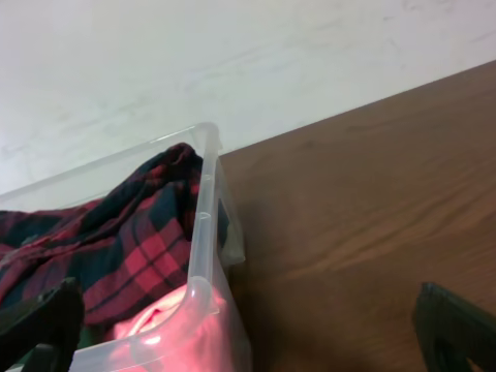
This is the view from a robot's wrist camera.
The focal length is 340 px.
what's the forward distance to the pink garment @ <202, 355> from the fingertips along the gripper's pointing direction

Roughly 2.0 in

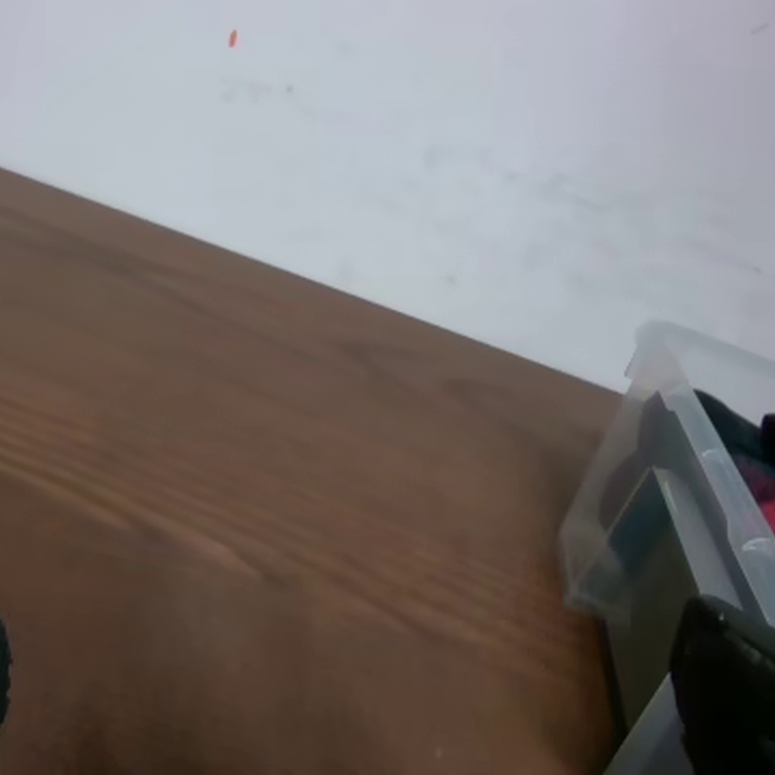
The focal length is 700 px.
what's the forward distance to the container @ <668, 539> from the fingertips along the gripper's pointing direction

Roughly 6.6 in

